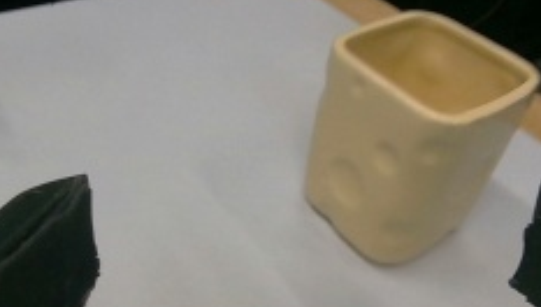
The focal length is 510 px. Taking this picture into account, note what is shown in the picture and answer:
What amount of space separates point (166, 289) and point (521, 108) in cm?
20.1

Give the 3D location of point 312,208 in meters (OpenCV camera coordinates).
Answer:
(0.026, 0.035, 0.322)

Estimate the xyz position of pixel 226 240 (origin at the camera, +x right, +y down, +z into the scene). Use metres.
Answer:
(-0.026, 0.051, 0.295)

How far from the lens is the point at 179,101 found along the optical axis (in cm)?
38.9

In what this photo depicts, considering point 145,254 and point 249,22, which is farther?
point 249,22

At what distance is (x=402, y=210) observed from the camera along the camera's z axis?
25.5 cm

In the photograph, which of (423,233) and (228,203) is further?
(228,203)

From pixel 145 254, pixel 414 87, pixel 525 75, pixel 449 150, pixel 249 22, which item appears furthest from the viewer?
pixel 249 22

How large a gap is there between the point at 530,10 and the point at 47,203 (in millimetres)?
1828

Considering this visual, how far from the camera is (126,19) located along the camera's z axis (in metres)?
0.476

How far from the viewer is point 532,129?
441 mm

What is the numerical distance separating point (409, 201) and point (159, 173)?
6.43 inches

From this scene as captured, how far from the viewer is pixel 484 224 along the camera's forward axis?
327 millimetres

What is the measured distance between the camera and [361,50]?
27.4cm

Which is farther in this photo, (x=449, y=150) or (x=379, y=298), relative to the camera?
(x=379, y=298)

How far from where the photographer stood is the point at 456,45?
28.4cm

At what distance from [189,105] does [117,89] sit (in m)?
0.059

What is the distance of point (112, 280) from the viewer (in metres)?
0.267

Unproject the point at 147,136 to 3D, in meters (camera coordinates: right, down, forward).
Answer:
(-0.087, -0.012, 0.357)

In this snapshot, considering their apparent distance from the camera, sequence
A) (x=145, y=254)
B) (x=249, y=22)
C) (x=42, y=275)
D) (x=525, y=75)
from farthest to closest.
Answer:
(x=249, y=22) → (x=145, y=254) → (x=525, y=75) → (x=42, y=275)

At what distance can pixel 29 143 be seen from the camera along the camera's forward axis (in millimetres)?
338

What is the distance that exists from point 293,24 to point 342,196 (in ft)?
0.868

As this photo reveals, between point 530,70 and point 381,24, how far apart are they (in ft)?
0.254
